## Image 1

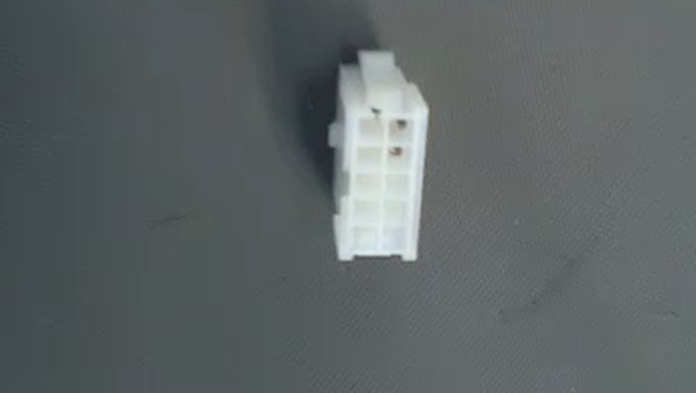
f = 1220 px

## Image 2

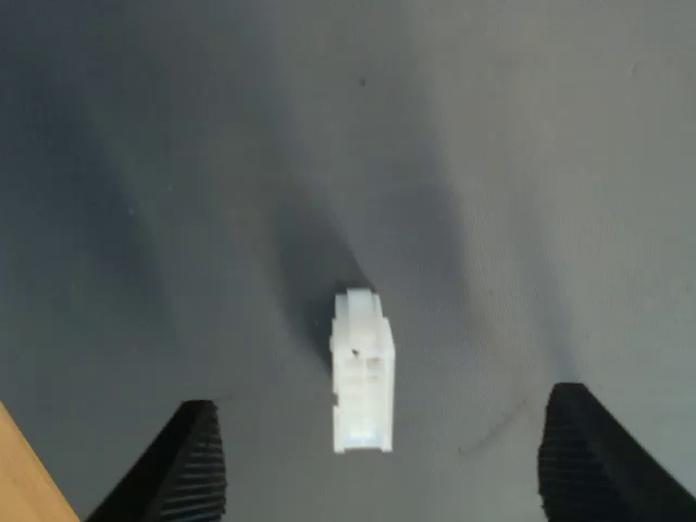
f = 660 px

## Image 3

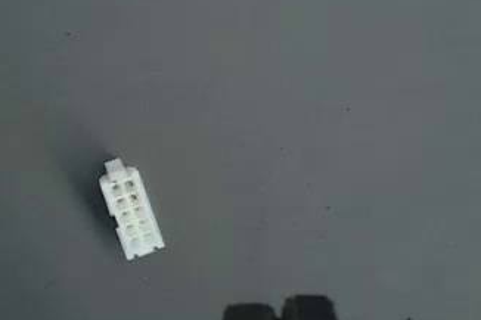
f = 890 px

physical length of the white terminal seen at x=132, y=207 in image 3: 0.032 metres
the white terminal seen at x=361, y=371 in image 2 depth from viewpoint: 0.128 metres
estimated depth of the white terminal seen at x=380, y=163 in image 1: 0.179 metres
